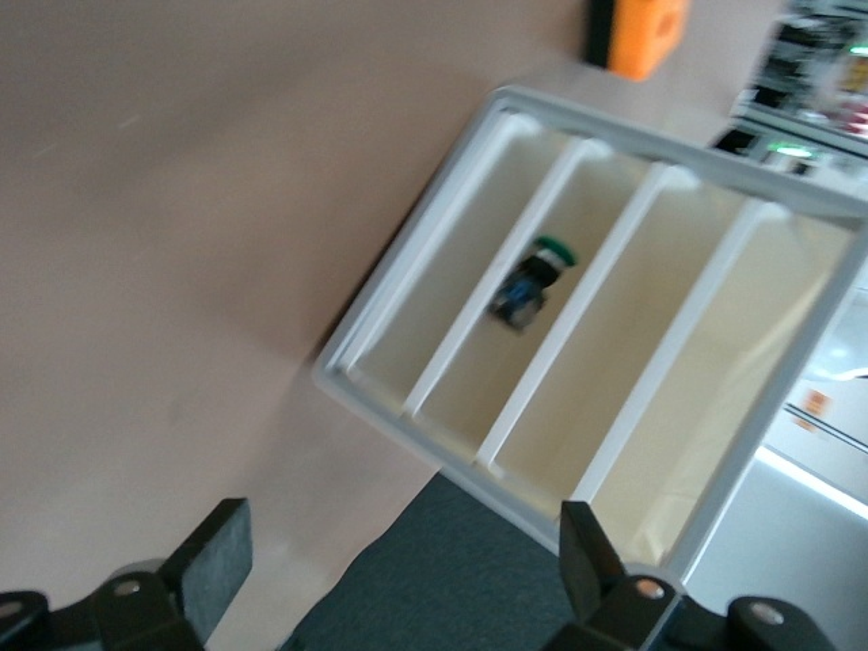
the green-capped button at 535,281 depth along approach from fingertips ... 27 cm
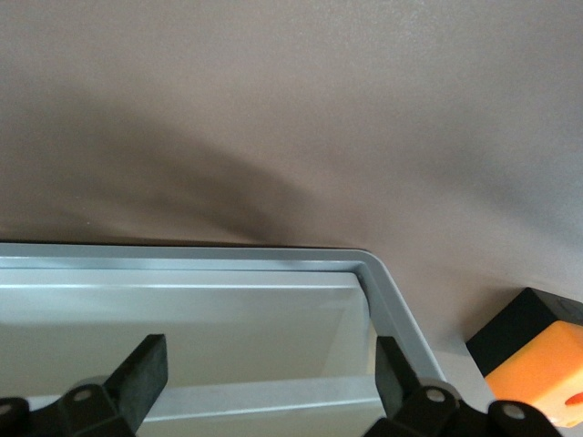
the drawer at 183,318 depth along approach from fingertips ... 3 cm
